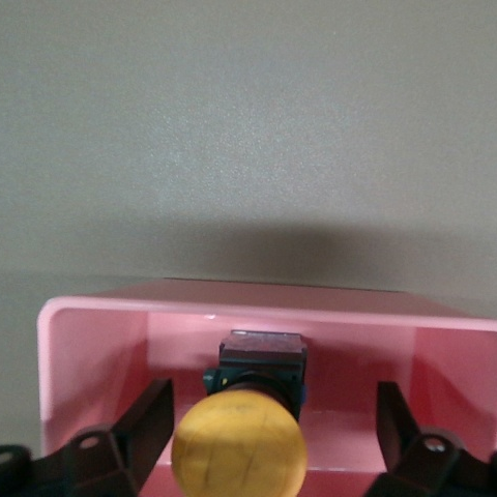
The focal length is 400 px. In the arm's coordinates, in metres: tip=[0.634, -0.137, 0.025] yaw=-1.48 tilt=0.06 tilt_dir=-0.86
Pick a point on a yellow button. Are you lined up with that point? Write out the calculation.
Yellow button: at (241, 446)
Going straight down, the gripper lands at: (278, 395)
Gap right in the image ≈ -0.009 m
Gap up in the image ≈ 0.012 m (measured parallel to the ground, though from here the point appears below the landing spot)
Image right, in the arm's axes = (cos(yaw), sin(yaw)) = (cos(-1.48), sin(-1.48)) = (0.091, -0.996)
Image up, in the arm's axes = (-sin(yaw), cos(yaw)) = (0.996, 0.091)
Move = gap right * image right + gap up * image up = -0.009 * (0.091, -0.996) + 0.012 * (0.996, 0.091) = (0.011, 0.010) m
Goal = tip + move = (0.634, -0.137) + (0.011, 0.010) = (0.645, -0.127) m
Distance to move = sqrt(0.011^2 + 0.010^2) = 0.015 m
Lined up (within 0.02 m)? 0.015 < 0.02, so yes
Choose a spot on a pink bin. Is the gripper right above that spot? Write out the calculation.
Pink bin: at (458, 362)
Going straight down, the gripper lands at: (278, 395)
Gap right in the image ≈ 0.070 m
Gap up in the image ≈ 0.016 m
Image right, in the arm's axes = (cos(yaw), sin(yaw)) = (cos(-1.48), sin(-1.48)) = (0.091, -0.996)
Image up, in the arm's axes = (-sin(yaw), cos(yaw)) = (0.996, 0.091)
Move = gap right * image right + gap up * image up = 0.070 * (0.091, -0.996) + 0.016 * (0.996, 0.091) = (0.022, -0.068) m
Goal = tip + move = (0.634, -0.137) + (0.022, -0.068) = (0.656, -0.205) m
Distance to move = sqrt(0.022^2 + (-0.068)^2) = 0.071 m
Lined up (within 0.02 m)? 0.071 >= 0.02, so no
